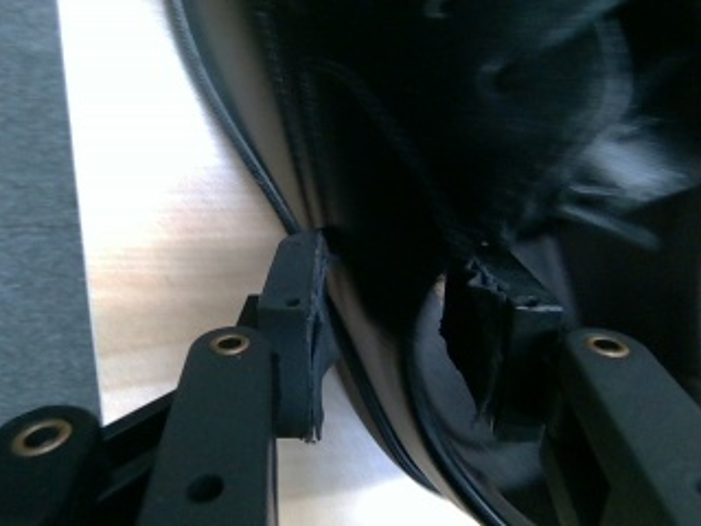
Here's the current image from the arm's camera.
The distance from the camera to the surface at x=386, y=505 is one hundred ninety-three millimetres.
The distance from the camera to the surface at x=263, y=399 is sixty-three millimetres.
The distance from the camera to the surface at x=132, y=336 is one hundred fifty-eight millimetres.
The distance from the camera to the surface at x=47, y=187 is seven hundred twelve millimetres.
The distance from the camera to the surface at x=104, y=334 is one hundred fifty-five millimetres.
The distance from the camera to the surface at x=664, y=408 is sixty-two millimetres.
